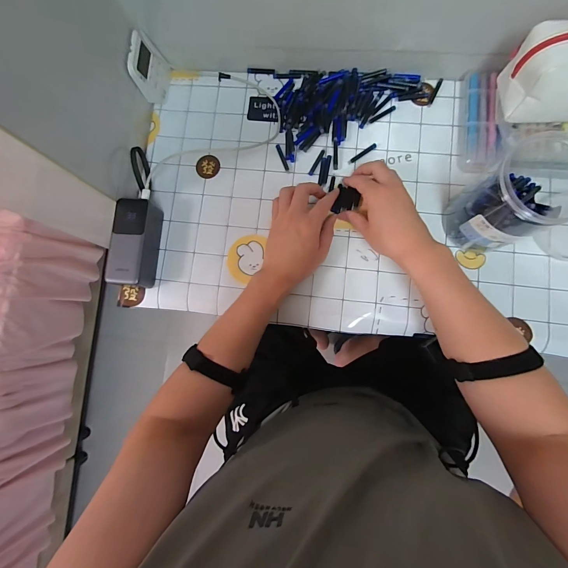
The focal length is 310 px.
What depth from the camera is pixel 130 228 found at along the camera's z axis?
45.4 cm

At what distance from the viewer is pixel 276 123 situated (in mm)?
516

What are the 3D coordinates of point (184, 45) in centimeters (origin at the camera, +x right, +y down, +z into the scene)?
(-16.2, -38.9, 50.8)

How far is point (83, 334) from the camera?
108.0 cm

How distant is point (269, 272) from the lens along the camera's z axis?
43.1cm

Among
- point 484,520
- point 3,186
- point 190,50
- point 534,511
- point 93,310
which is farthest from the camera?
point 93,310

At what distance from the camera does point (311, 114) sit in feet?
1.630

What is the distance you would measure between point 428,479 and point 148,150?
0.592 meters

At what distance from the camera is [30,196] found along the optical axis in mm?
832

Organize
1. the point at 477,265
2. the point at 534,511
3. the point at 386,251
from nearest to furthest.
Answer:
the point at 534,511, the point at 386,251, the point at 477,265

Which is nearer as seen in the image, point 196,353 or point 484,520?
point 484,520

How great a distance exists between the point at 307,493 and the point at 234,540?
2.70 inches

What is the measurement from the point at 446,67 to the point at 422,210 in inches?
9.22

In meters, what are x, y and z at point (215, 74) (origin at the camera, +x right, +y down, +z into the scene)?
(-0.119, -0.362, 0.537)

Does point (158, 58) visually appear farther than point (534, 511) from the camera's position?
Yes

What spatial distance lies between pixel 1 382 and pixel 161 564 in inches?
33.26

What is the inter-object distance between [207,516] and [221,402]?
0.516ft

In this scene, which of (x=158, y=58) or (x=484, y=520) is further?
(x=158, y=58)

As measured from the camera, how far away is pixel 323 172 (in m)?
0.497

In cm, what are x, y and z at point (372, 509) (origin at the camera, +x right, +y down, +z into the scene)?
(7.0, 17.7, 24.3)

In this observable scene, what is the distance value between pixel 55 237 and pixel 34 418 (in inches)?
20.12

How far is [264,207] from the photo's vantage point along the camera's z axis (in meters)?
0.500

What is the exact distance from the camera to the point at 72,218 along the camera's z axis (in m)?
0.943
